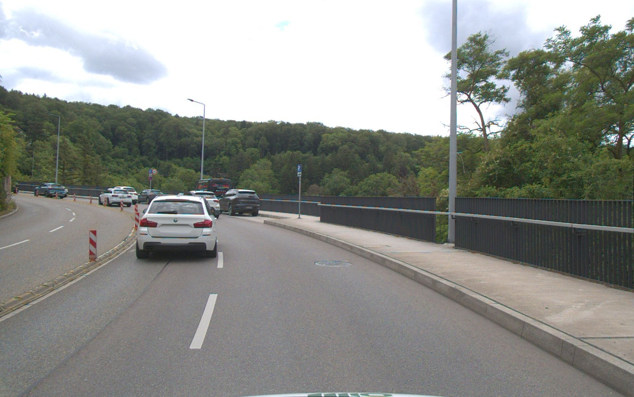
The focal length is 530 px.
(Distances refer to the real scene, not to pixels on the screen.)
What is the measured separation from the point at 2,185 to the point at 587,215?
28263mm

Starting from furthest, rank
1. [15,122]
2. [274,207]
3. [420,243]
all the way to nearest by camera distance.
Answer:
[274,207] > [15,122] > [420,243]

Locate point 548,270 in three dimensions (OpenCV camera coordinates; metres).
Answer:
(4.22, 1.33, 9.93)

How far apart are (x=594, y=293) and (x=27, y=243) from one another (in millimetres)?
15209

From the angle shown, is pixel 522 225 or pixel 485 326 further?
pixel 522 225

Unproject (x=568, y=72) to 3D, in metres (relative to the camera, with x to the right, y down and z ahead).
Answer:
(10.21, -4.84, 22.14)

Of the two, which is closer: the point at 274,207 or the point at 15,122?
the point at 15,122

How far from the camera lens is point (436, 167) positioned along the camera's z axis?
88.3ft

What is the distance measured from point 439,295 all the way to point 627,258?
9.67ft

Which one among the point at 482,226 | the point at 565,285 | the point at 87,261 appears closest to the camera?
the point at 565,285

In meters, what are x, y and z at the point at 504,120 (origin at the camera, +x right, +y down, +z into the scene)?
(8.14, -3.17, 23.81)

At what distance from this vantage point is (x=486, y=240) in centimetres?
1286

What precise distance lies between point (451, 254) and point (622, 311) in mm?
5982

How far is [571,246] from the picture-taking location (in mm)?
9685

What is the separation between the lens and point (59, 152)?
7353 centimetres

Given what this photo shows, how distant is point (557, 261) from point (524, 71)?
58.7 ft

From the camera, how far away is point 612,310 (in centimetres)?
651

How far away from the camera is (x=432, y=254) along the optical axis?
12.4m

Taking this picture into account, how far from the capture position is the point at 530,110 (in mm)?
22996

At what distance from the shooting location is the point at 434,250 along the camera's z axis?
43.8ft

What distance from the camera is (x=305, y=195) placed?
1473 inches

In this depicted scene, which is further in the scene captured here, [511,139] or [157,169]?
[157,169]

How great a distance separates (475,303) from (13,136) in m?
30.0
